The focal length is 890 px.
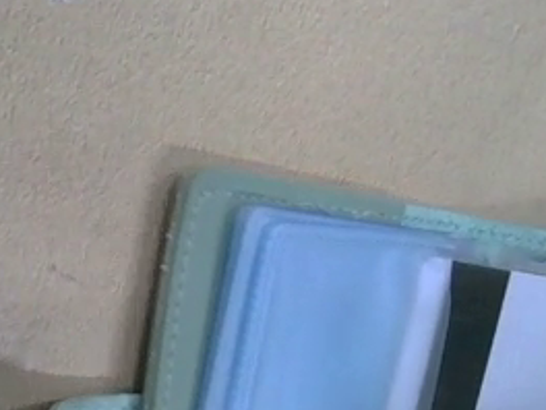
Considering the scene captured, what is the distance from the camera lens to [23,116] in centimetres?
13.6

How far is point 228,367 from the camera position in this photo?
6.30 inches

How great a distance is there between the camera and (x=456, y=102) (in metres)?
0.203

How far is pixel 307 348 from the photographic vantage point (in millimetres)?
170

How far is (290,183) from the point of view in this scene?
0.174 metres

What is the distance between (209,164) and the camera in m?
0.162

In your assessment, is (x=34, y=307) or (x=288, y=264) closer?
(x=34, y=307)

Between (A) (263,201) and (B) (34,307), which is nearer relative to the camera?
(B) (34,307)

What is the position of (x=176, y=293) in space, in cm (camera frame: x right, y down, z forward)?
(-1.7, 1.5, 15.5)

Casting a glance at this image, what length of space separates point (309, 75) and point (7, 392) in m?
0.081

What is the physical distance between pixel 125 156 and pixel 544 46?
0.112m

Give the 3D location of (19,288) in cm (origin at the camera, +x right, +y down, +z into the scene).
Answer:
(-4.1, 1.3, 14.0)

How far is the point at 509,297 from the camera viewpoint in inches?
7.70

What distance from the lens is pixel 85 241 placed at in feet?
0.482

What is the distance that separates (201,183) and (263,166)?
0.057 feet

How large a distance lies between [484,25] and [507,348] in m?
0.068

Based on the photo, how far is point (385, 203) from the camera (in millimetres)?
192

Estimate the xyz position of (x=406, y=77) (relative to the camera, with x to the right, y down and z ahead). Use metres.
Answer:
(0.025, -0.025, 0.192)

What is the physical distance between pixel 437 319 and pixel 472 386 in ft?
0.055

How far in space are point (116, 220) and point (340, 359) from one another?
5.4 cm
